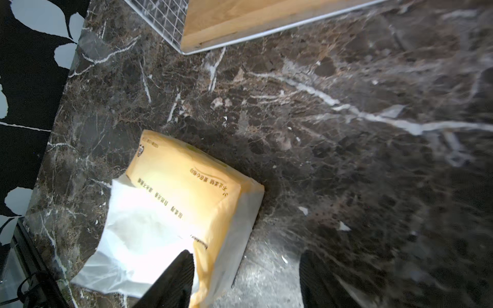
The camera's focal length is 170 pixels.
Measure the sideways offset of the pale yellow tissue pack @ column 181, row 203 from the jaws. Report lengths in cm. Answer: Estimate: 4.6 cm left.
In the gripper's frame of reference, is the pale yellow tissue pack @ column 181, row 203 up or down from the jaws' axis, and how much in cm? Answer: Roughly 0.5 cm up.
Along the approach direction, how far must the gripper still advance to reach the pale yellow tissue pack @ column 181, row 203 in cm? Answer: 3.6 cm more.
